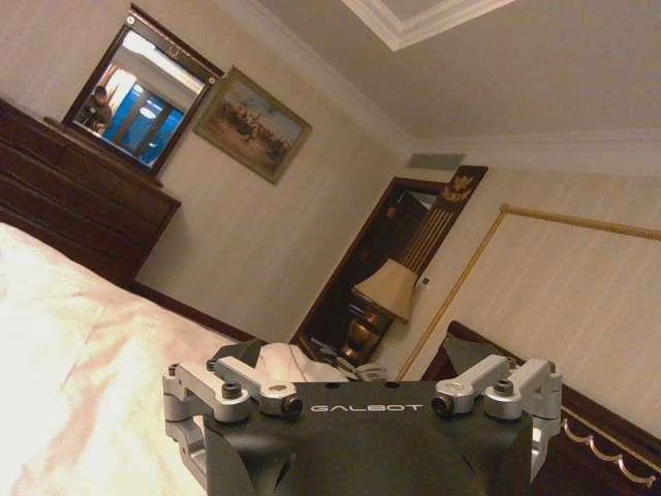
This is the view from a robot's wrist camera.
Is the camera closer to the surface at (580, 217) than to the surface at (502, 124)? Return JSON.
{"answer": true}
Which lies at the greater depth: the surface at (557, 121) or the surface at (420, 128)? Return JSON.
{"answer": "surface at (420, 128)"}
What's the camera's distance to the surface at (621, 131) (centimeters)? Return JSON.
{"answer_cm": 209}
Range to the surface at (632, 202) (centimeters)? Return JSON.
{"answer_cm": 190}
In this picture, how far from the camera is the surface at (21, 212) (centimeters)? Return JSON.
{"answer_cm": 246}
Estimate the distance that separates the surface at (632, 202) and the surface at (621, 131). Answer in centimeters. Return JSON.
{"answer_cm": 44}
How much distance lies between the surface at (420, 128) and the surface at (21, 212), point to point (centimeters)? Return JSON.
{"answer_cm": 298}
